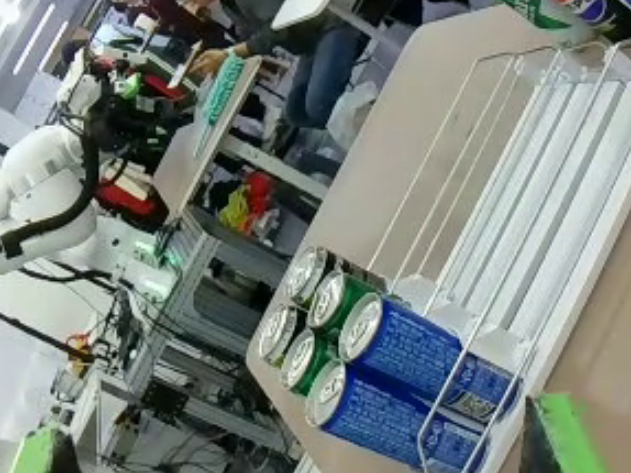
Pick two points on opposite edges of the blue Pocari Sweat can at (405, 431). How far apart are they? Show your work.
Actual size ~ 13.5 cm
Opposite edges: (312, 385), (475, 466)
Apparent size = sqrt((475 - 312)**2 + (466 - 385)**2) = 182 px
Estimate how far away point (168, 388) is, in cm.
299.7
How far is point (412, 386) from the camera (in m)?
0.552
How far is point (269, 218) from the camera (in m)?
4.004
